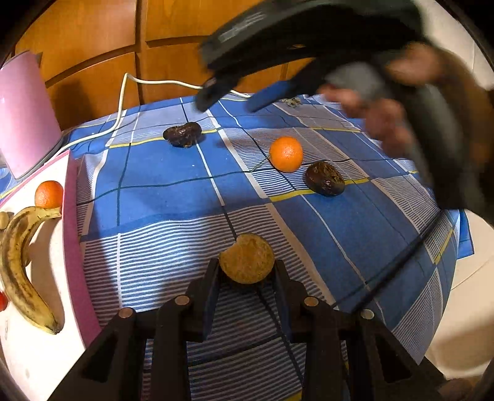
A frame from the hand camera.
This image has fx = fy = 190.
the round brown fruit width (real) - 3.2 cm
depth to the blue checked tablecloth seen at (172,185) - 17.5 cm
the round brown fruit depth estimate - 10.6 cm
